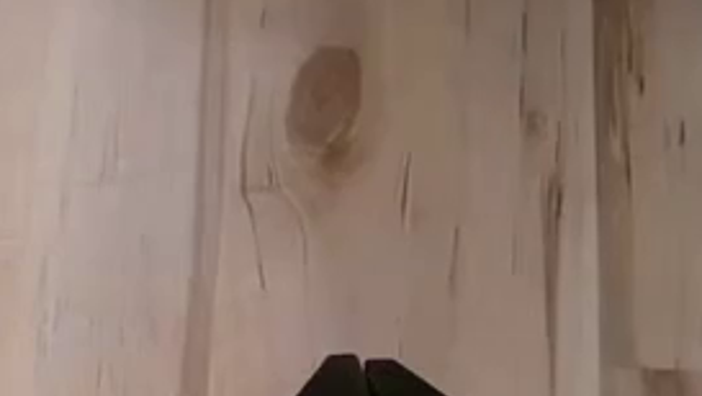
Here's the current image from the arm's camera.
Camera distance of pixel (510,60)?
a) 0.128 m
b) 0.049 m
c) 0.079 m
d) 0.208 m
d)
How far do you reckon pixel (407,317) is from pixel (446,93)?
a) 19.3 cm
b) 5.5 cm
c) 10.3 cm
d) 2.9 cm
b)
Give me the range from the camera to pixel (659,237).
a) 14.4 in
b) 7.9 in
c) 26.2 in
b)
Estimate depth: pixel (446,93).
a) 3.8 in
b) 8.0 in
b)
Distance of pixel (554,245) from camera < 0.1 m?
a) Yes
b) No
b)
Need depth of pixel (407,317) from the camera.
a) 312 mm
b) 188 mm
b)
